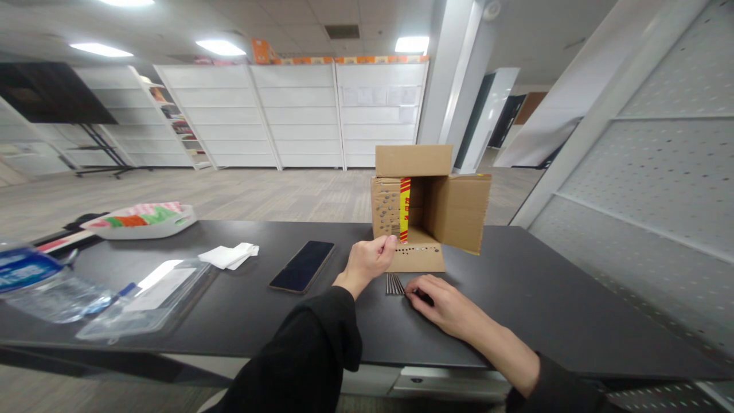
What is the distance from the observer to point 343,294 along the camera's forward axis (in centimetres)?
27.5

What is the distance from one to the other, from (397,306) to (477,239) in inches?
8.73

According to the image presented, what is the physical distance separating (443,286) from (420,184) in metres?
0.352

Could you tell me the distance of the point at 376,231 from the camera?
16.01 inches

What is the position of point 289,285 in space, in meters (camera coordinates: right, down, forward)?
(-0.150, 0.197, 0.350)

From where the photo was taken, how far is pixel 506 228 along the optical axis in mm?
571

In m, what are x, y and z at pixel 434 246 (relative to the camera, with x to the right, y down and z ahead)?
(0.156, 0.112, 0.412)

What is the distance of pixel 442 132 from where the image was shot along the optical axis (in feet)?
8.891

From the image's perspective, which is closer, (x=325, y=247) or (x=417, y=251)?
(x=417, y=251)

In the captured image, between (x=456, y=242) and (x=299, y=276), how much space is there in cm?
33.6

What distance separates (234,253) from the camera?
0.426 meters

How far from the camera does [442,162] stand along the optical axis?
1.147 feet

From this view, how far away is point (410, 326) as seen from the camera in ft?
0.959

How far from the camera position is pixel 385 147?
346mm

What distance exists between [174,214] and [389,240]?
663 mm

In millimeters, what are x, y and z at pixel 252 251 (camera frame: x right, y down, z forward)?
(-284, 139, 450)

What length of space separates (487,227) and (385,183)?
465mm

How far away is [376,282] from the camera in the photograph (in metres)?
0.366

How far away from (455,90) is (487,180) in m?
3.014
